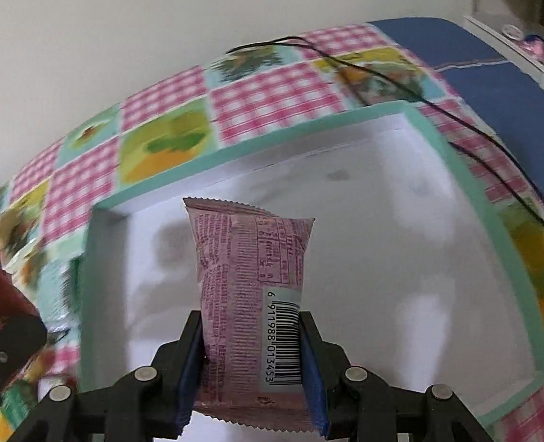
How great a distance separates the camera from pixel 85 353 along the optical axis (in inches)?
6.28

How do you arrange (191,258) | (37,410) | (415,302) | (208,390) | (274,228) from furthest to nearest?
(191,258) > (415,302) > (274,228) > (208,390) > (37,410)

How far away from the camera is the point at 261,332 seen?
95 mm

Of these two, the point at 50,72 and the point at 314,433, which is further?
the point at 50,72

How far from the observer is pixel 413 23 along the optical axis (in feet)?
1.15

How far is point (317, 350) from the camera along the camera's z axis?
0.08 metres

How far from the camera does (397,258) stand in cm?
17.7

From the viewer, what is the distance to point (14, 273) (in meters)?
0.23

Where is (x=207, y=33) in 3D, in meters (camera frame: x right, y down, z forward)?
(-0.082, -0.262, 0.340)

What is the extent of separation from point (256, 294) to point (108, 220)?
0.649ft

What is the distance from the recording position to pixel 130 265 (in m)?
0.22

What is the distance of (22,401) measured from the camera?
5.70 inches

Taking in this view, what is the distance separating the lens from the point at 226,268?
0.355 ft

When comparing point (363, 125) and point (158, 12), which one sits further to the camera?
point (158, 12)

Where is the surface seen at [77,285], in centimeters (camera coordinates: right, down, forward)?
(-16.0, 5.2, 20.0)

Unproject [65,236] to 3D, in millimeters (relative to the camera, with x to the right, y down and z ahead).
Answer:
(-220, 14, 257)

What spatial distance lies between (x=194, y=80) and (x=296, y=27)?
0.17 meters

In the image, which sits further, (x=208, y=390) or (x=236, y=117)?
(x=236, y=117)

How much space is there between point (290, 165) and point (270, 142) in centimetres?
2.5

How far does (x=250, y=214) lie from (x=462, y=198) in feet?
0.51

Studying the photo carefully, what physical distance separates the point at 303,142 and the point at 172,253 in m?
0.13

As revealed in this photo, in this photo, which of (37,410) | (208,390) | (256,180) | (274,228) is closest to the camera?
(37,410)

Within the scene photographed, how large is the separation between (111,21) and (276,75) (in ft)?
0.79
